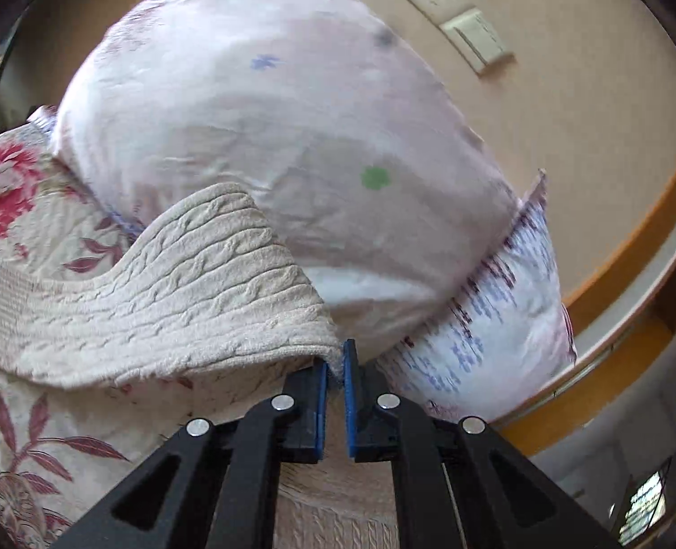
Order the surface at 149,219 and the surface at 224,388 by distance to the camera: which is closest?
=> surface at 224,388
the surface at 464,392 vs the surface at 292,154, which is further away
=> surface at 464,392
In terms of distance to the camera, which is greater: the surface at 531,403 or the surface at 171,121?
=> surface at 531,403
